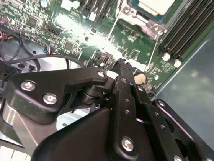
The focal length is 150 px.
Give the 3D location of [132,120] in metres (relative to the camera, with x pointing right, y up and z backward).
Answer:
(0.013, -0.020, -0.078)

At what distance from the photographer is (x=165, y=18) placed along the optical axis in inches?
7.72

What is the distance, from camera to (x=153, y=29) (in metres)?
0.199

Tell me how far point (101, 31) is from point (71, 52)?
59 mm

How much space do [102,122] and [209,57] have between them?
0.177 meters

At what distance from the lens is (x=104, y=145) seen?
0.212 feet

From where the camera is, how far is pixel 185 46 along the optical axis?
0.213 m

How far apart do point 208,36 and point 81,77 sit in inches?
7.67

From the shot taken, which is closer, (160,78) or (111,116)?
(111,116)

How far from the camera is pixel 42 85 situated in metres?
0.075

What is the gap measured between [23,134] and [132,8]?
0.598ft

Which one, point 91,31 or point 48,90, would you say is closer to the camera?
point 48,90

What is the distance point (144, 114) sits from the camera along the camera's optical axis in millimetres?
95

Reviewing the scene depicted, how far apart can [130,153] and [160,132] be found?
0.027 metres

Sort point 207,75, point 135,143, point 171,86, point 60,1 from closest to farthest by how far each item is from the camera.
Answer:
point 135,143
point 207,75
point 60,1
point 171,86

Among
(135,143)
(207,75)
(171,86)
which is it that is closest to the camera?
(135,143)

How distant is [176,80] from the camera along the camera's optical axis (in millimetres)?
226

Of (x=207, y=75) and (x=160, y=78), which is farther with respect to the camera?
(x=160, y=78)

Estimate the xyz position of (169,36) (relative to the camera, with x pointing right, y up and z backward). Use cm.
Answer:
(8.7, 6.1, -20.8)

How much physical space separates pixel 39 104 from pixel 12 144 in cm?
22.9

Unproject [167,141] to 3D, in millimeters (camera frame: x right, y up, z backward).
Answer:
(30, -30, -74)

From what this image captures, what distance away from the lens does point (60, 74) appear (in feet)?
0.297

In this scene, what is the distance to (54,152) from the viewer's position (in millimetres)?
53
